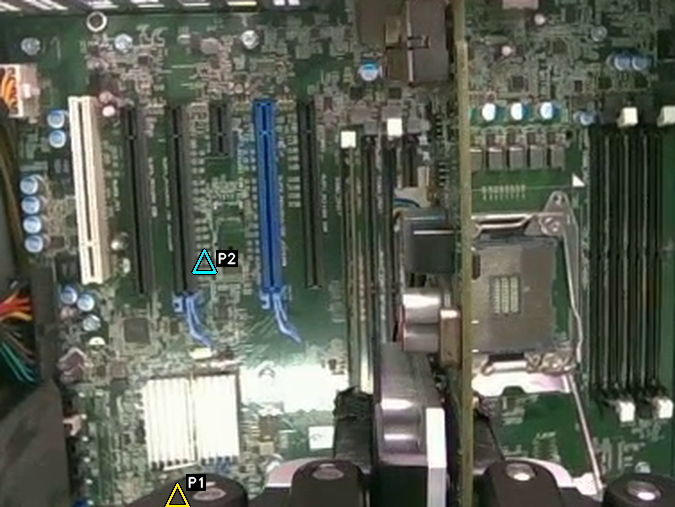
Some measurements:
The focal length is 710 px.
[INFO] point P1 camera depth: 103 mm
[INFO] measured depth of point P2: 344 mm
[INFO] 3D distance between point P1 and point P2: 247 mm
